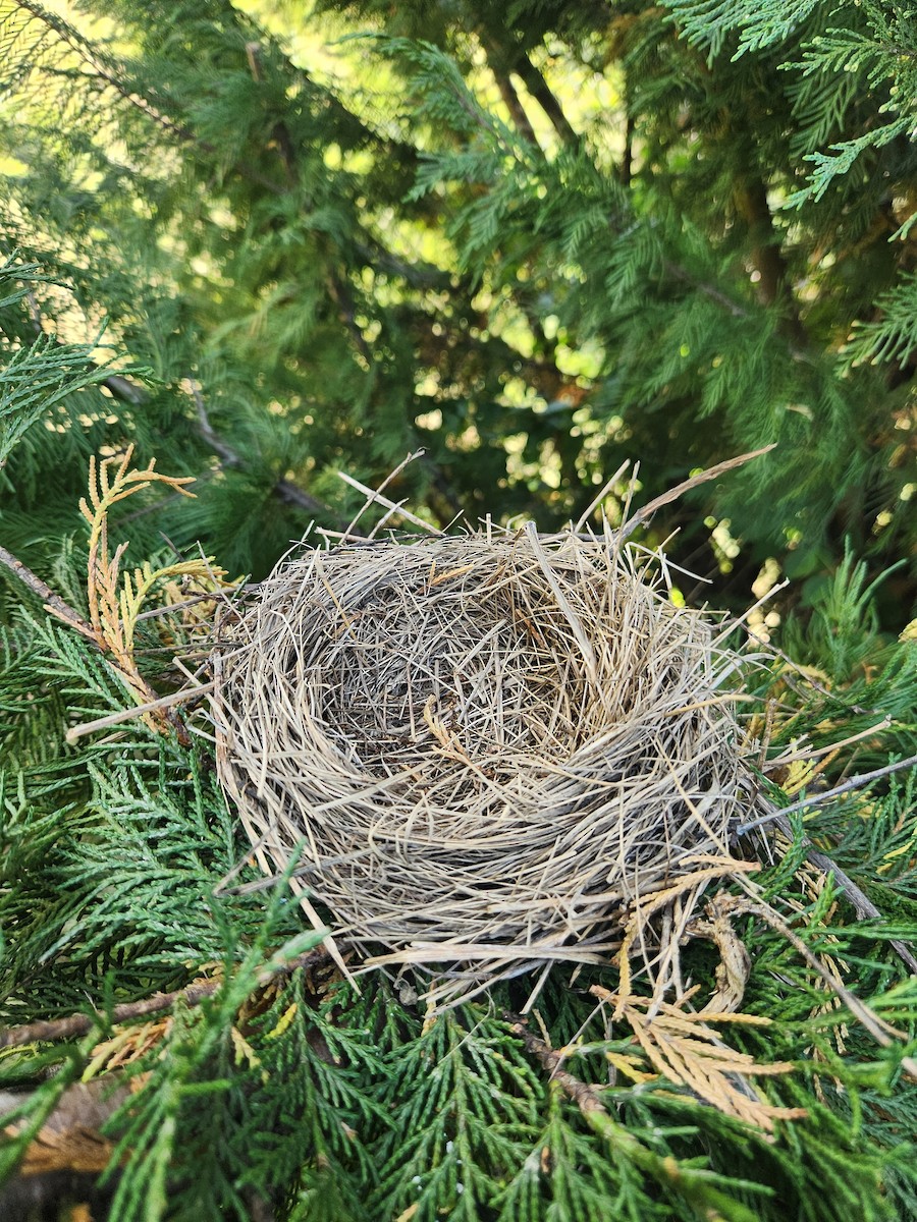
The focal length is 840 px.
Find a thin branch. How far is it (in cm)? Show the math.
Pixel: (686, 489)
Endpoints: (617, 532), (775, 442)
Apparent size = sqrt((775 - 617)**2 + (532 - 442)**2) = 182 px
True size ~ 4.6 cm
Distance from the camera = focal length * true size / apparent size = 840 * 4.6 / 182 = 21.2 cm
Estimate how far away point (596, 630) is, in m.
0.219
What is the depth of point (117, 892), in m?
0.167
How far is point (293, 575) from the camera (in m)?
0.221
